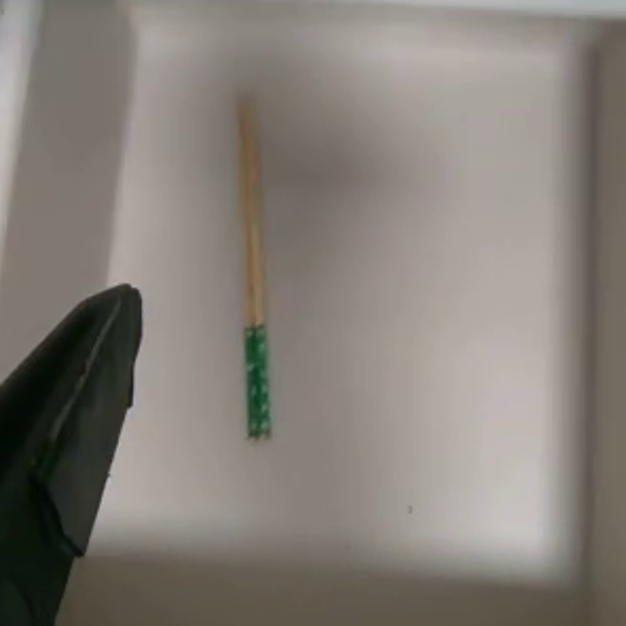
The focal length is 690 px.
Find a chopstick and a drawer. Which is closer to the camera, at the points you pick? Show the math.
Chopstick: pixel (250, 295), depth ≈ 45.9 cm
Drawer: pixel (1, 265), depth ≈ 32.9 cm
Depths: 32.9 < 45.9
Closer: drawer
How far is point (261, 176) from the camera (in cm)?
46.0
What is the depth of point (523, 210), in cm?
45.0
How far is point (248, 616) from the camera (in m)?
0.434
